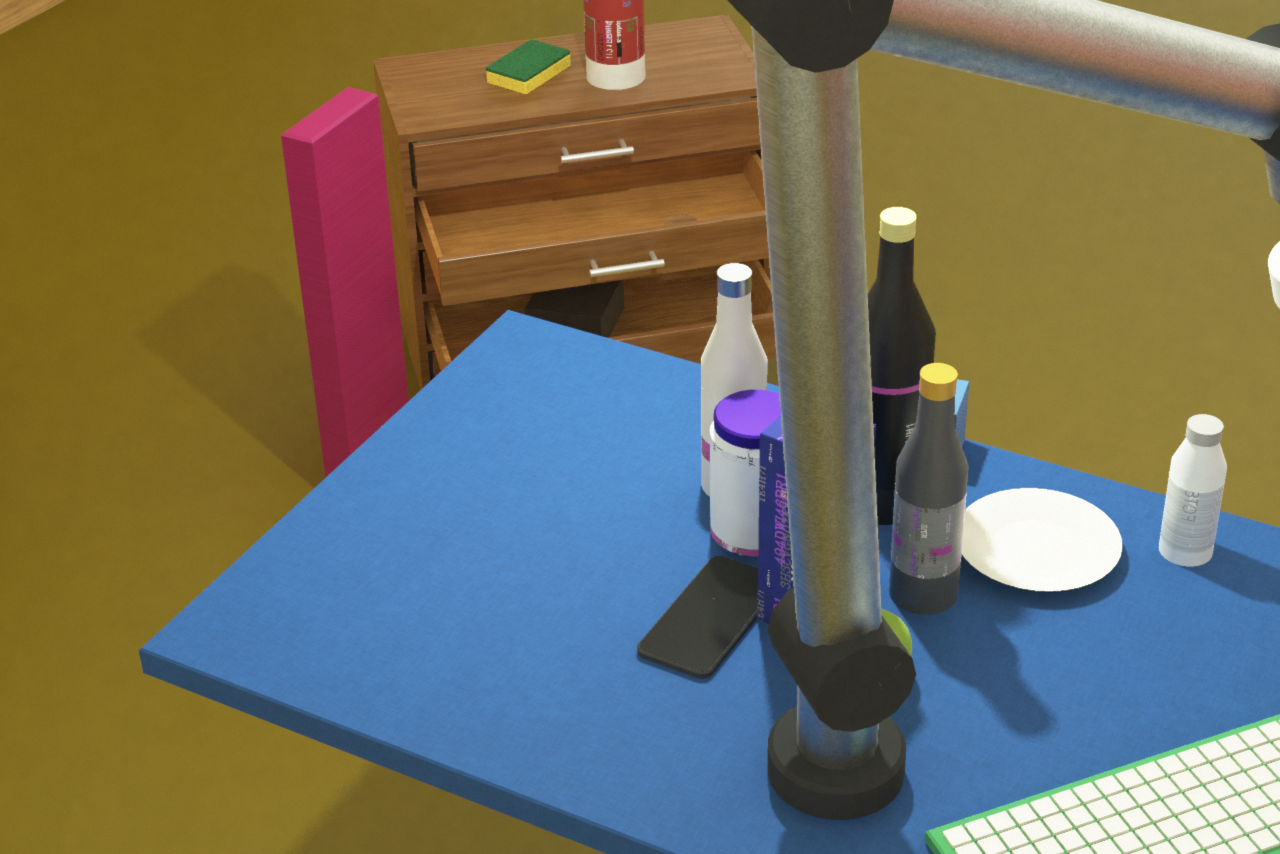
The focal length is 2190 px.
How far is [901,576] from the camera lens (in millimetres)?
1876

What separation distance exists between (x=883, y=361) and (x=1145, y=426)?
4.961 feet

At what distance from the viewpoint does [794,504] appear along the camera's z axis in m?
1.551

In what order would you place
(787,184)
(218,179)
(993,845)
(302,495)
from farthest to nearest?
(218,179)
(302,495)
(993,845)
(787,184)

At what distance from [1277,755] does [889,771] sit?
12.17 inches

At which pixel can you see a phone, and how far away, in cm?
[705, 619], 187.6 cm

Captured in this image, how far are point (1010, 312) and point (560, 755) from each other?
1.977m

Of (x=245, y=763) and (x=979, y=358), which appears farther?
(x=979, y=358)

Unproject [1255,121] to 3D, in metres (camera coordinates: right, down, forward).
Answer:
(0.419, -0.208, 1.489)

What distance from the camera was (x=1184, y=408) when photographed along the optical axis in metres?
3.332

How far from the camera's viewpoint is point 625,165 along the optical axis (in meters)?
3.241

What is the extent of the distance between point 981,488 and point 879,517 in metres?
0.113

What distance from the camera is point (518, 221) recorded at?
3.268 meters

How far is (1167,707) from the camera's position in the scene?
178.7 cm

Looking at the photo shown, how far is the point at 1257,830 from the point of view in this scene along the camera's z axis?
165.4 centimetres

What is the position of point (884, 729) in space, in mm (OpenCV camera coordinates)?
(192, 238, 1722)

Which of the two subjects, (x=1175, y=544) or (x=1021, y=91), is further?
(x=1021, y=91)

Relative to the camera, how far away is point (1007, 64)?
1383 mm
